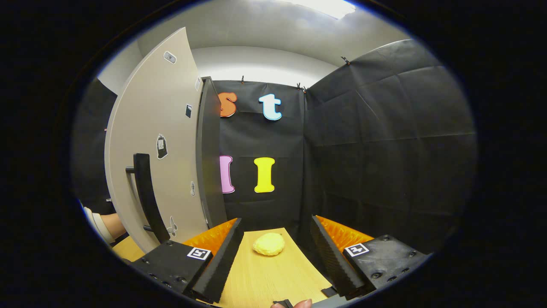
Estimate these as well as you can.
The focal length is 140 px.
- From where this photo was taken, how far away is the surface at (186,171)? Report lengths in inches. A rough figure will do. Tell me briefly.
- Depth: 11 inches.
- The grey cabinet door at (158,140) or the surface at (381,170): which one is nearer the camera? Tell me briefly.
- Should be the grey cabinet door at (158,140).
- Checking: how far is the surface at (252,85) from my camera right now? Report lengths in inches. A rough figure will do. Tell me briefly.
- Maybe 36 inches.
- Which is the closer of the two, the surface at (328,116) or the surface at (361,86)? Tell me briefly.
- The surface at (361,86), it seems.
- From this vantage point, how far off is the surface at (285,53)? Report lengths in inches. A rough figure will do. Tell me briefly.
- Around 48 inches.
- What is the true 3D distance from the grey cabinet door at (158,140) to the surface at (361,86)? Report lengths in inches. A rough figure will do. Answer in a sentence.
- That's roughly 31 inches.
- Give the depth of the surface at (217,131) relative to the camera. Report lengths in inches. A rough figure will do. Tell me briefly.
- 23 inches or so.
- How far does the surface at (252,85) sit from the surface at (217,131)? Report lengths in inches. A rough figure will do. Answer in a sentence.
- It comes to 24 inches.
